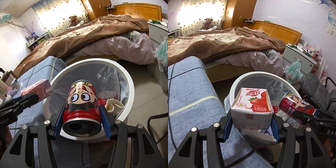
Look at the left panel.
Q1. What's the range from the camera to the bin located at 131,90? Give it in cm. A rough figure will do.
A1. About 15 cm.

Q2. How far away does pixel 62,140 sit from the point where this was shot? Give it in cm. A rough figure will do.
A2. About 19 cm.

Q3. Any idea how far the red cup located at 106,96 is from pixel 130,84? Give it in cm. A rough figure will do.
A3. About 9 cm.

